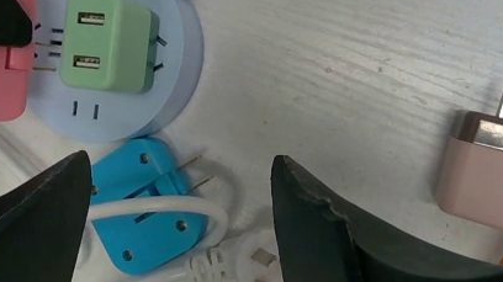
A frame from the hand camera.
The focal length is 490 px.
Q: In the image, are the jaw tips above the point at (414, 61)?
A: No.
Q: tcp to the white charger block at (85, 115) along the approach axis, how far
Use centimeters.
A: Something like 8 cm.
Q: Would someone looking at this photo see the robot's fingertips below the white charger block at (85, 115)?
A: Yes.
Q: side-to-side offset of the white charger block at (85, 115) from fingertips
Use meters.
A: 0.05 m to the left, approximately.
